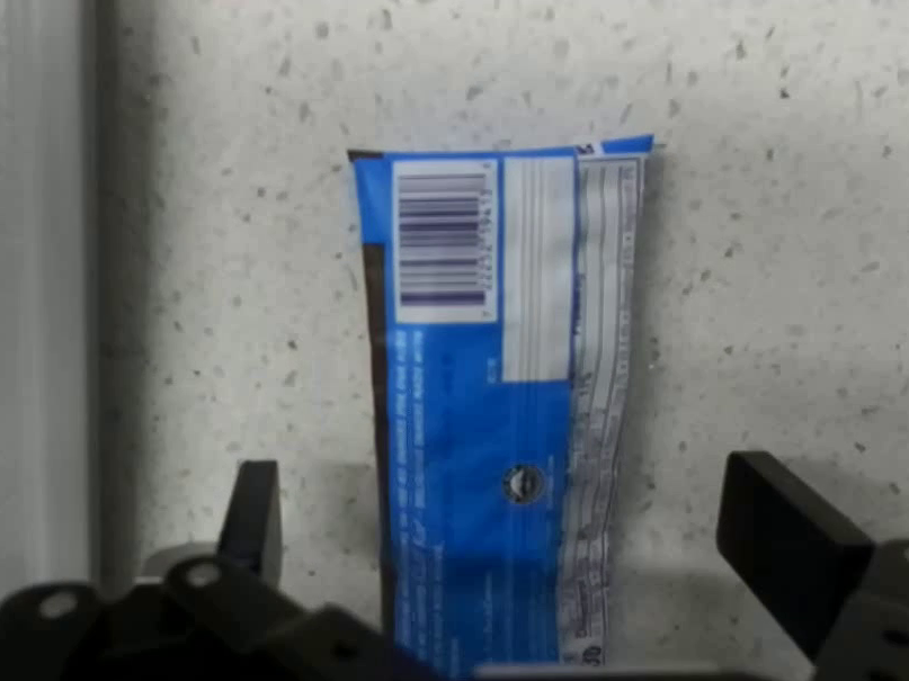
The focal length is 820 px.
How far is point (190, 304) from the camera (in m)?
0.171
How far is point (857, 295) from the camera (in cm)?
16.5
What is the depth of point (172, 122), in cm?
16.2
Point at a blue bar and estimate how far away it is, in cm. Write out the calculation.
Pixel: (481, 439)
Opposite edges: (375, 415), (627, 401)
Size in the image = sqrt((627 - 375)**2 + (415 - 401)**2) = 252 px
Real size ~ 4.9 cm
Distance = focal length * real size / size in the image = 820 * 4.9 / 252 = 15.9 cm
